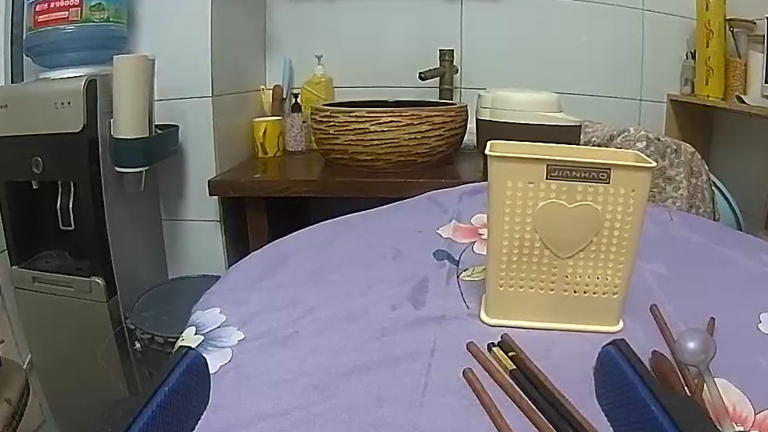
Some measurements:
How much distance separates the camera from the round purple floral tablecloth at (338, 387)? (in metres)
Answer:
Close to 0.331 m.
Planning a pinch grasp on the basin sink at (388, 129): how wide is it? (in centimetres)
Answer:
15.4 cm, roughly.
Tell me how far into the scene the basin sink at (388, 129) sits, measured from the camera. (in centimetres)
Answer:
Roughly 101.3 cm.
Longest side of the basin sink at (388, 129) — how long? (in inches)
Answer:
It's about 13.8 in long.
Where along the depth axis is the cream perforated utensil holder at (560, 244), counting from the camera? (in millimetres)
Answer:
383 mm or so.
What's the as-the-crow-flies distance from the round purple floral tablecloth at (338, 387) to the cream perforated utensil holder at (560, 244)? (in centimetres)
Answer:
About 21.1 cm apart.
